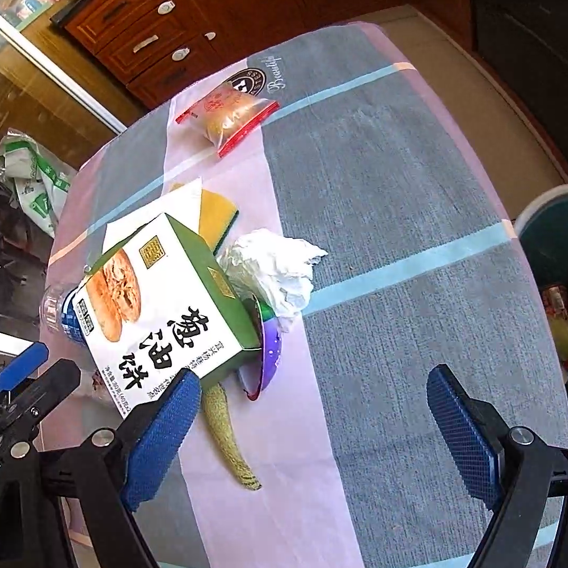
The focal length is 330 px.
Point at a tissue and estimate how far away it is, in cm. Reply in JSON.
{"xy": [272, 265], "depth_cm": 20.3}
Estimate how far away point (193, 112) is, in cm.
31.0
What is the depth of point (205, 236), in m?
0.254
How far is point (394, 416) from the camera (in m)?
0.187
